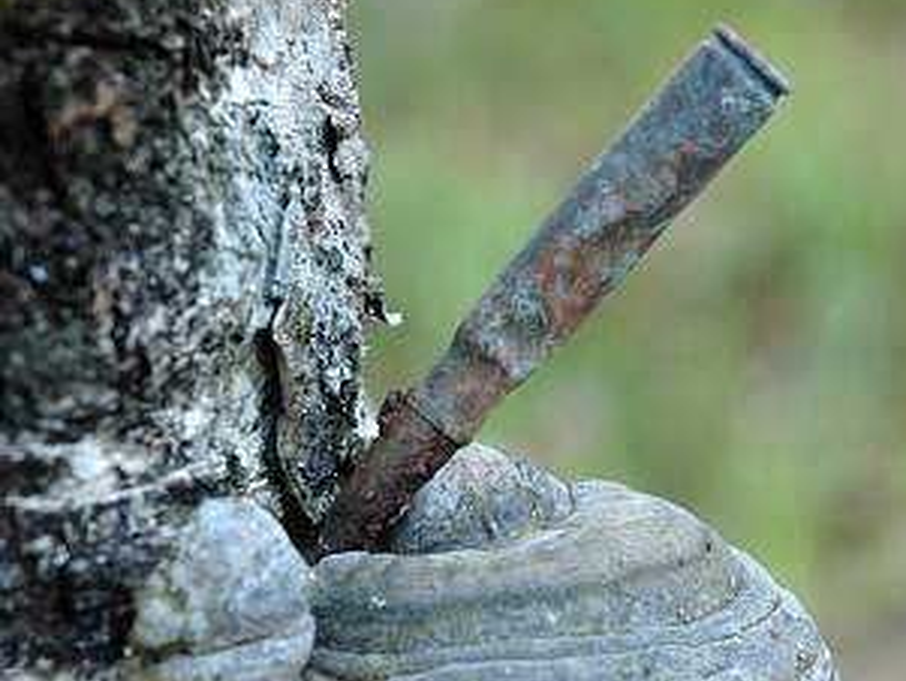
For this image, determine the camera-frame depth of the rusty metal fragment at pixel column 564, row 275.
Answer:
About 368 mm.
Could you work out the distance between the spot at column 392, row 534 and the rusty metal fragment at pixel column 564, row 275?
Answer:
Around 37 mm.
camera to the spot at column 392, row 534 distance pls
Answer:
378 mm from the camera.
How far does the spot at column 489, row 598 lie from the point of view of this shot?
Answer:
Around 352 mm.
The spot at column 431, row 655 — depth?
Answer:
Roughly 348 mm from the viewpoint.
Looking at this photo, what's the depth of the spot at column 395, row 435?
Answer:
Roughly 374 mm.
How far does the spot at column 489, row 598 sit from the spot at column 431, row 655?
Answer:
Somewhere around 9 mm.
